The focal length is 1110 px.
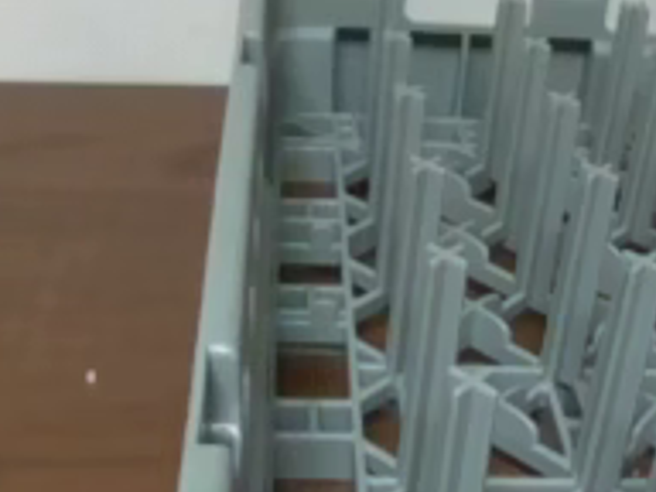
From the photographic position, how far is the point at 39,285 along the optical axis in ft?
1.425

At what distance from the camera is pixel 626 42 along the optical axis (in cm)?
49.6

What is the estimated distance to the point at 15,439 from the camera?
14.02 inches

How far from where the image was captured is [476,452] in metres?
0.243

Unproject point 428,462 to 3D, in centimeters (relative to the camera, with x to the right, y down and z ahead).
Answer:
(2.9, 6.2, 31.2)

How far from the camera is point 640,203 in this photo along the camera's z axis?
0.473 m

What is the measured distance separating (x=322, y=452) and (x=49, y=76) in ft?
1.109

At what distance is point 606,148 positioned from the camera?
503 millimetres

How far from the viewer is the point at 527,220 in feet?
1.403

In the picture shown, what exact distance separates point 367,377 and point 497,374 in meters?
0.043

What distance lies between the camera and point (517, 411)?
338 millimetres

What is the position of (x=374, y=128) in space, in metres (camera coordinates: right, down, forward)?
(0.022, -0.053, 0.511)

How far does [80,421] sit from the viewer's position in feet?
1.195

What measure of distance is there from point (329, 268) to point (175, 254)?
71mm

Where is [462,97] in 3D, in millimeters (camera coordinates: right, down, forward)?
(66, -71, 539)

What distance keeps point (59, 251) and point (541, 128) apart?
0.198 m

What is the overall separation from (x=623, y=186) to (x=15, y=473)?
0.286 m

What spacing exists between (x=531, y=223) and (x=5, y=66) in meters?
0.308
